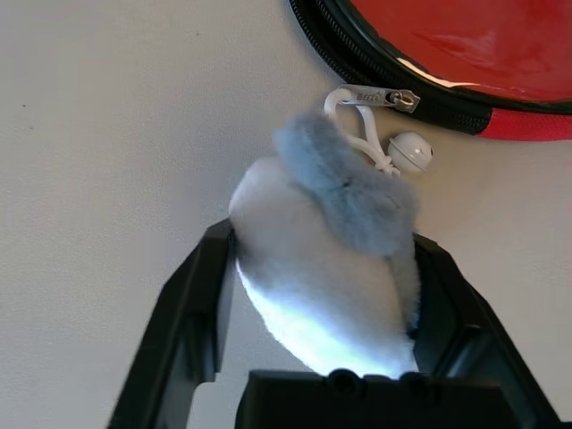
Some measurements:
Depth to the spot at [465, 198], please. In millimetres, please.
178 mm.
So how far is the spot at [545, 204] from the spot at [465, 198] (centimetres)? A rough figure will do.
4 cm.
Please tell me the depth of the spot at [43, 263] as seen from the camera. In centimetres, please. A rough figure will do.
18 cm.
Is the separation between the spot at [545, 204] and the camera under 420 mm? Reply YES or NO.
YES.
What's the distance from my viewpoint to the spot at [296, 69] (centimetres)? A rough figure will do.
18 cm.
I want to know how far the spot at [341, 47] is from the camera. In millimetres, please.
169 mm.
